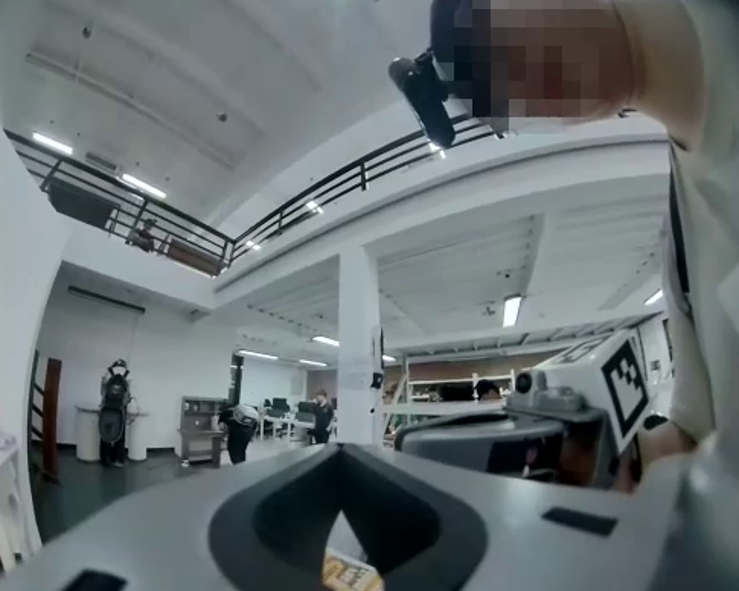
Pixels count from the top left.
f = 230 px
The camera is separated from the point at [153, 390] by 2.48 m.
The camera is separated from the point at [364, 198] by 1.86 m.
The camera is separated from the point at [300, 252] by 2.15 m.
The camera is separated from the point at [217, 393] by 3.51 m.
